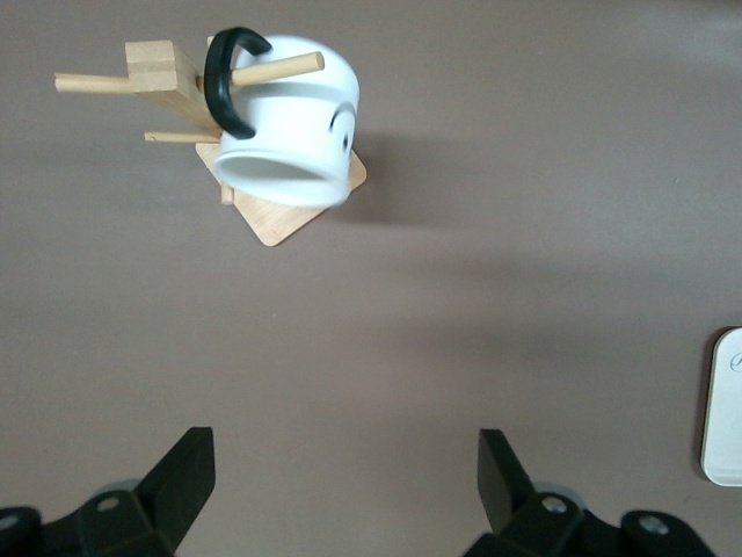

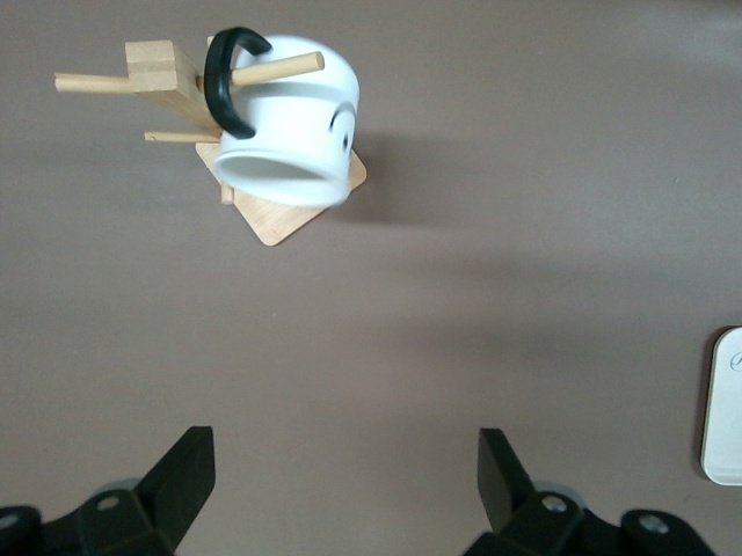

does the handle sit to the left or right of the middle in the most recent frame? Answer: Left.
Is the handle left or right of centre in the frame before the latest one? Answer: Left.
